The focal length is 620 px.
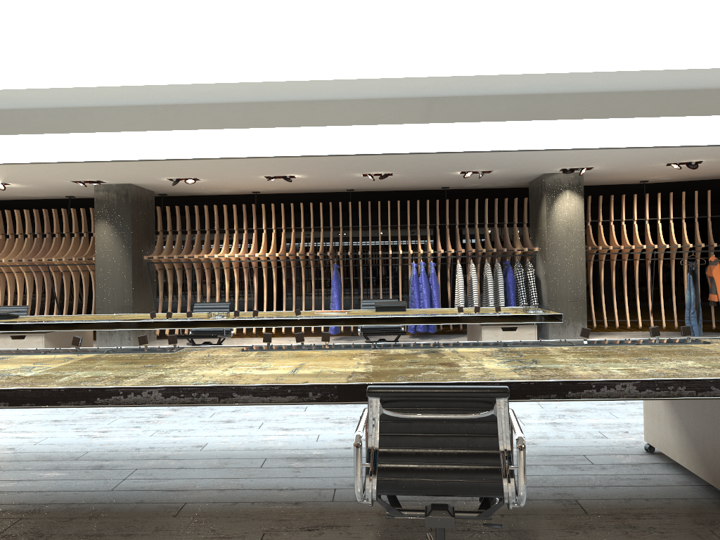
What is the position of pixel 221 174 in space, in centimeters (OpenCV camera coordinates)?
(-216, -133, 976)

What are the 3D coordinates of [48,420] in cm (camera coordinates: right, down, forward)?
(-268, 139, 536)

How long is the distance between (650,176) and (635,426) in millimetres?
7501

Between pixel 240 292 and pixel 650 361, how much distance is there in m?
16.3

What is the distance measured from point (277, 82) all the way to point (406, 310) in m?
3.30

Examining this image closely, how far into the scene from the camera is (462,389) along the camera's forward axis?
206cm

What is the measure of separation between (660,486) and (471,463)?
1.95m

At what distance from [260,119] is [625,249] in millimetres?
8182

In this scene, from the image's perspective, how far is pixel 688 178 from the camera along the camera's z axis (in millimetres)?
11451

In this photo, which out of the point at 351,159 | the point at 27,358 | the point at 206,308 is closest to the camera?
the point at 27,358

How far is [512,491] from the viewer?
2110 mm

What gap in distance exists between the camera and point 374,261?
18.6 meters

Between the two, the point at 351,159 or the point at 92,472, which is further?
the point at 351,159

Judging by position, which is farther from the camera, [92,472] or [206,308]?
[206,308]

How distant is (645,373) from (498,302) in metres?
8.03

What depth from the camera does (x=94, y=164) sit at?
8656 mm

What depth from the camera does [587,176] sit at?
430 inches

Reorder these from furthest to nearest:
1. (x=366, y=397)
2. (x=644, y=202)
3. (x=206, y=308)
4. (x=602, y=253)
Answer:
(x=644, y=202) > (x=602, y=253) > (x=206, y=308) > (x=366, y=397)

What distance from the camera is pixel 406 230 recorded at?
18.6 meters

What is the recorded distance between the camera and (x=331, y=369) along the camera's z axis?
3.19 metres

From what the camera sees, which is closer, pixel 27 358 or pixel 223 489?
pixel 223 489

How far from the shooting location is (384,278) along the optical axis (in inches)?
731

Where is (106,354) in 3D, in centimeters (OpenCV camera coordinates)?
(-161, 60, 395)
